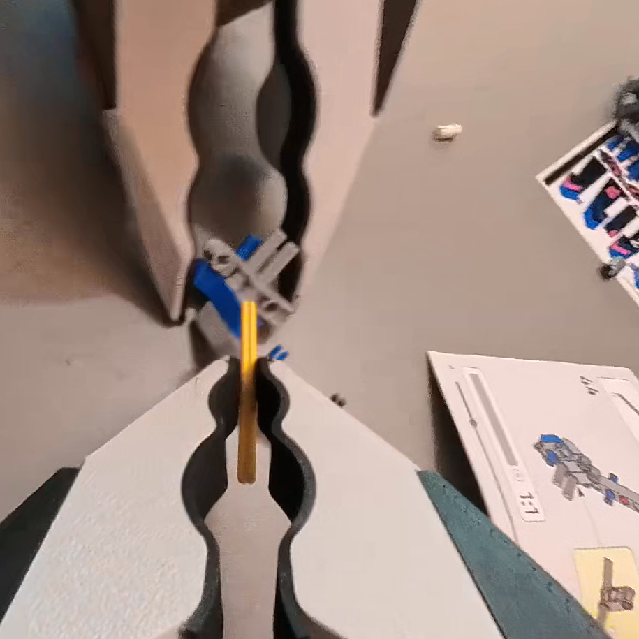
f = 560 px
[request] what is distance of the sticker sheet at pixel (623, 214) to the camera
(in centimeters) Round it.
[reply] 31 cm
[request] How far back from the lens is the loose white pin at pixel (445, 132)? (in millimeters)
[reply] 273 mm
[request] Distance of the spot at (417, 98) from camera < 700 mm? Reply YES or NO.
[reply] YES
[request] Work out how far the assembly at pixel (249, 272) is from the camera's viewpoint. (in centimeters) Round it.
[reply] 18 cm
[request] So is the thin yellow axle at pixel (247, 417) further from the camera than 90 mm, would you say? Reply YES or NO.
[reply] YES
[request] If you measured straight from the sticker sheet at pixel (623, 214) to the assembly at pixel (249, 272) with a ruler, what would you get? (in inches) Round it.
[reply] 8 in
